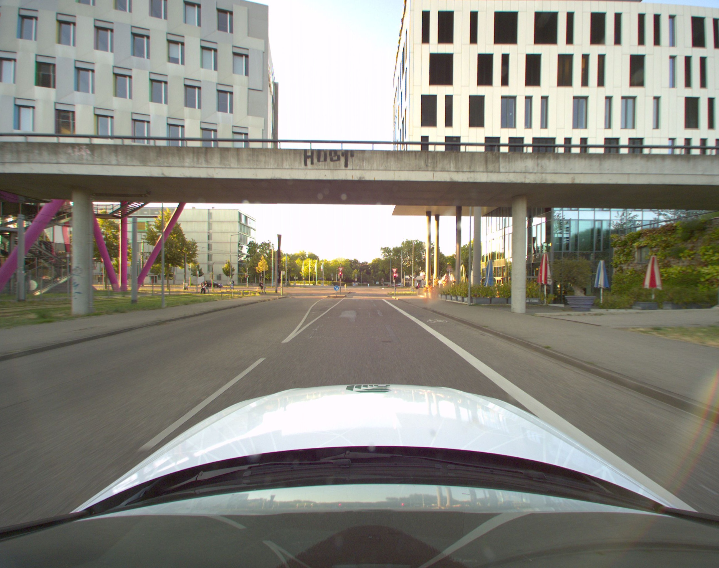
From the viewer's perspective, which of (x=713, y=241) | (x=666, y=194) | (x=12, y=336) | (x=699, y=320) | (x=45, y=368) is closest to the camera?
(x=45, y=368)

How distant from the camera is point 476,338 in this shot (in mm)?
7260

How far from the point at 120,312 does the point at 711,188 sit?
28.4 metres

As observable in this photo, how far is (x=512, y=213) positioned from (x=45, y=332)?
60.7 ft

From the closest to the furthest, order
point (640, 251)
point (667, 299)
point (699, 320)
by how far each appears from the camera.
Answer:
1. point (699, 320)
2. point (667, 299)
3. point (640, 251)

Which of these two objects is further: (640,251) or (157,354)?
(640,251)

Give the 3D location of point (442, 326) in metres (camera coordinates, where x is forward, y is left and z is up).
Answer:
(9.27, -2.69, -1.51)

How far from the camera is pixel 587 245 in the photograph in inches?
1000

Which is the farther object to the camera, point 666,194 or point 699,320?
point 666,194

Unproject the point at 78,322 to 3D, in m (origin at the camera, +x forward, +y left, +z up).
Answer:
(10.64, 11.32, -1.57)

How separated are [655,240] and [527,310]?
14298 millimetres

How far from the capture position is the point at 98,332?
8624 millimetres

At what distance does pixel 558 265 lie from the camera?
47.8ft

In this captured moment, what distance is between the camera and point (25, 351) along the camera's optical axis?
6.30 meters

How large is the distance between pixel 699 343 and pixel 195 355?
1095cm

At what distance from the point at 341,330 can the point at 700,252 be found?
76.1 ft

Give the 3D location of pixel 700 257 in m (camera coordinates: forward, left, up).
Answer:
(16.91, -21.13, 1.53)

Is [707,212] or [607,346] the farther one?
[707,212]

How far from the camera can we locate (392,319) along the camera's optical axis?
37.0 feet

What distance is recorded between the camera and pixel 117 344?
7.22 meters

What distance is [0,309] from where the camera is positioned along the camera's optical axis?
53.5ft

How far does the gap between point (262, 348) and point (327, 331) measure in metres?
2.49

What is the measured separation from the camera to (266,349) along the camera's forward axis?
6.42m
